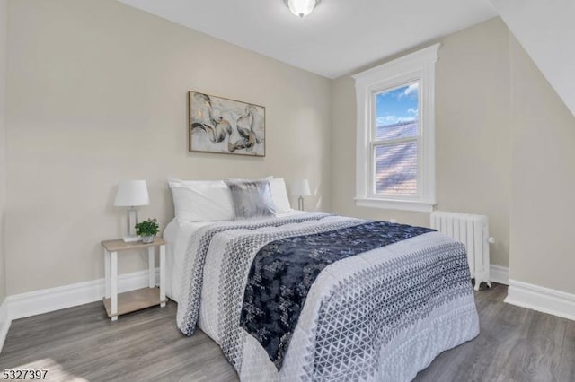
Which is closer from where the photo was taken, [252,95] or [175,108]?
[175,108]

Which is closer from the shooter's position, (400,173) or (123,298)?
(123,298)

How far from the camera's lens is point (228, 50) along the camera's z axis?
3.24 meters

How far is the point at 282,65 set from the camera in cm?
377

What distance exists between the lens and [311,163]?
4148 millimetres

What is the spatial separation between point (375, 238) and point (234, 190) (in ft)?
4.70

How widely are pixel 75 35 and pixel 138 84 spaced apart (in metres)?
0.55

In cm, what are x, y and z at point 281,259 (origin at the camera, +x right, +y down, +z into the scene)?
(-3, 34, 145)

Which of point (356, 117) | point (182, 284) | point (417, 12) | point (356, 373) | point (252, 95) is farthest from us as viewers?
point (356, 117)

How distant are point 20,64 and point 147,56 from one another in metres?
0.93

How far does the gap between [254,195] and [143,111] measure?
128 cm

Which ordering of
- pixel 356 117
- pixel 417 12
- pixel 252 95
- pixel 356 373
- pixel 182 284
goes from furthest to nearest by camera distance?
1. pixel 356 117
2. pixel 252 95
3. pixel 417 12
4. pixel 182 284
5. pixel 356 373

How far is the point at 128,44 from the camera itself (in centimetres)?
259

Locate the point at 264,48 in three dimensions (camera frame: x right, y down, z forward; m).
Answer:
(-0.27, -1.67, 3.40)

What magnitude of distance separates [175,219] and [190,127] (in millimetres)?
950

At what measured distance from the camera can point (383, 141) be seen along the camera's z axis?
3.82 meters

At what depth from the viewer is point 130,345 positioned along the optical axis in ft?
5.87

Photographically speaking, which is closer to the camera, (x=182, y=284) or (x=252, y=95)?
(x=182, y=284)

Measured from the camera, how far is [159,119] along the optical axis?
109 inches

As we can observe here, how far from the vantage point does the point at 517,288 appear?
241cm

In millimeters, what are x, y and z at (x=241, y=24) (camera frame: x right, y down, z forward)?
(-460, -1656, 2887)

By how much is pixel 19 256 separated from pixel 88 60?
1614mm

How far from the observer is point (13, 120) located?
209 cm
